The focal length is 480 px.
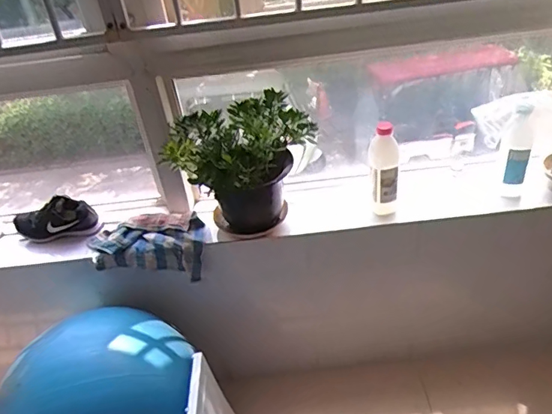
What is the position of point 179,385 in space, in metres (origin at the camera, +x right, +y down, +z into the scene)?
(-0.241, 0.445, 1.196)

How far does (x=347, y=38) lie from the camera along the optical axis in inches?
42.62

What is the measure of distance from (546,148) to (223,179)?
2.847 ft

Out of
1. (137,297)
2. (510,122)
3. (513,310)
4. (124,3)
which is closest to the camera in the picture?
(124,3)

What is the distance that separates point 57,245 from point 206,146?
2.069 feet

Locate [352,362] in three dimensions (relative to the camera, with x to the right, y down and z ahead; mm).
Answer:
(262, 530, 1632)

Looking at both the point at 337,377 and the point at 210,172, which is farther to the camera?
the point at 337,377

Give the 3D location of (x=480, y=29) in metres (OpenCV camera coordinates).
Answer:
(0.502, -0.434, 1.167)

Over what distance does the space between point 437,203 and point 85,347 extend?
953 millimetres

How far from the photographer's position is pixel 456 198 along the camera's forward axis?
1280 millimetres

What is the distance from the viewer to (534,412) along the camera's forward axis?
1.359m

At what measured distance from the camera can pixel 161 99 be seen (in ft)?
4.192

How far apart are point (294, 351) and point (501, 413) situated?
641 millimetres

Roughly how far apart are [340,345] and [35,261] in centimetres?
99.9

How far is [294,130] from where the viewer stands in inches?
48.87

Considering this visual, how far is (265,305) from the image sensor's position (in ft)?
4.938

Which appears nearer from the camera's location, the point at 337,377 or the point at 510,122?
the point at 510,122

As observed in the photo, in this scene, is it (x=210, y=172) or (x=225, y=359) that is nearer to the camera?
(x=210, y=172)

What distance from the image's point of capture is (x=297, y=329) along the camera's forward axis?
1.574 meters

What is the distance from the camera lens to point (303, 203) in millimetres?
1347

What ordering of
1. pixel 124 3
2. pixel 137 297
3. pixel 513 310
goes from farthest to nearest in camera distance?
pixel 513 310 → pixel 137 297 → pixel 124 3

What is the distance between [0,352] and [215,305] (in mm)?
1087

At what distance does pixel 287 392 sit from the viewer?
1611mm
